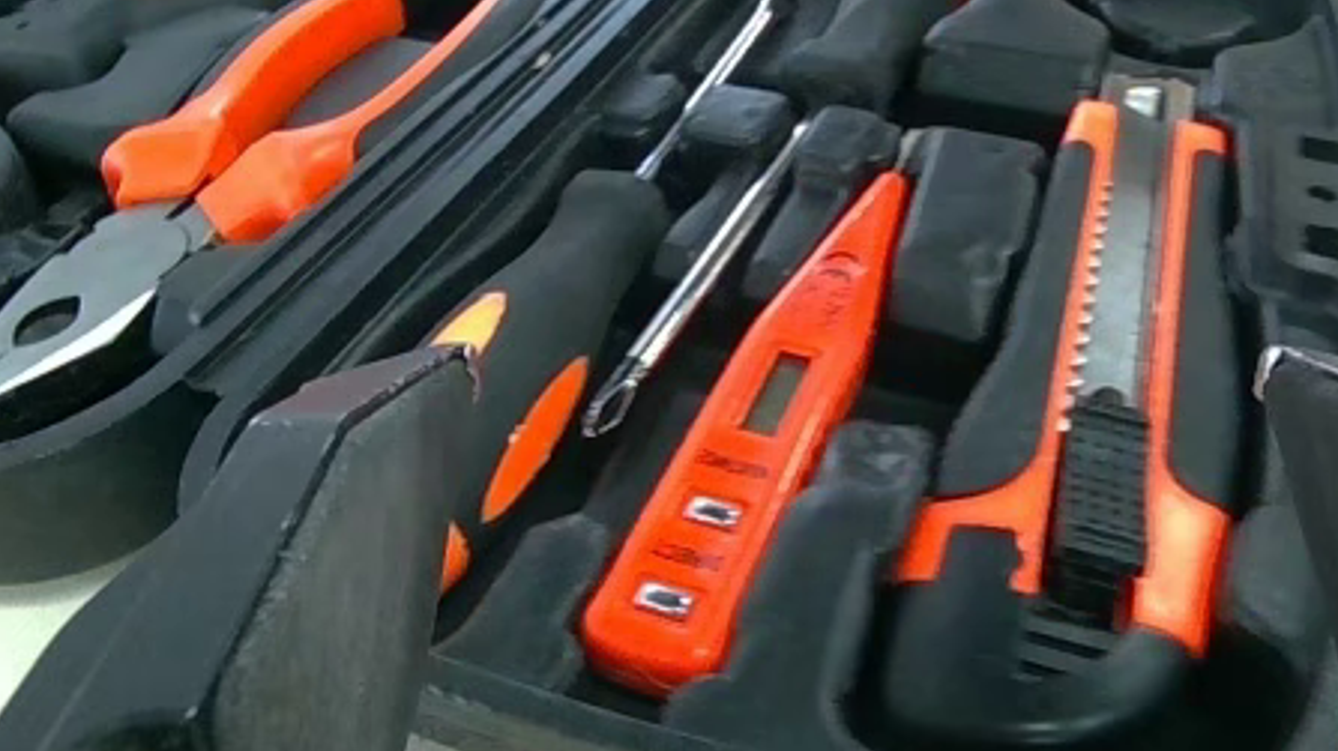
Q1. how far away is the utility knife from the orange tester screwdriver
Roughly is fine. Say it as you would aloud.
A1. forty-nine millimetres

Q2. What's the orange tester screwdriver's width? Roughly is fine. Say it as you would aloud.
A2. eighteen millimetres

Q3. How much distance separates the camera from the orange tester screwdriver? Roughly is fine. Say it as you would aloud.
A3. one hundred fifty-seven millimetres

